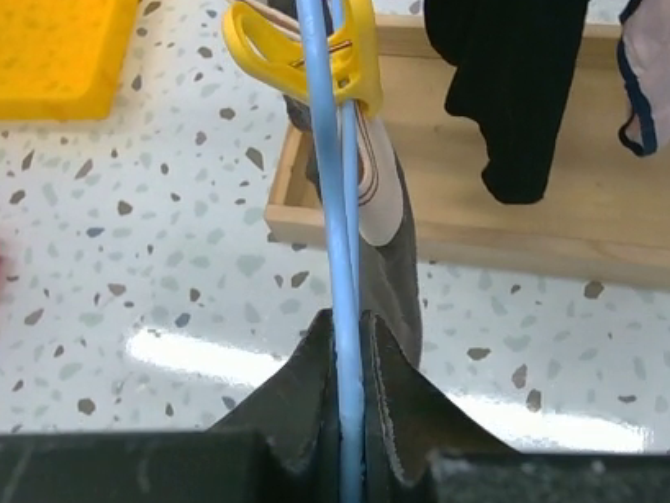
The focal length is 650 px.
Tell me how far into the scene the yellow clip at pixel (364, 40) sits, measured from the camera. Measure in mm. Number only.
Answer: 165
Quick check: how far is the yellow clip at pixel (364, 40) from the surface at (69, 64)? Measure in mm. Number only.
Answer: 700
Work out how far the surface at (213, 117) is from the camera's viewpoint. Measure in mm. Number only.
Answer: 702
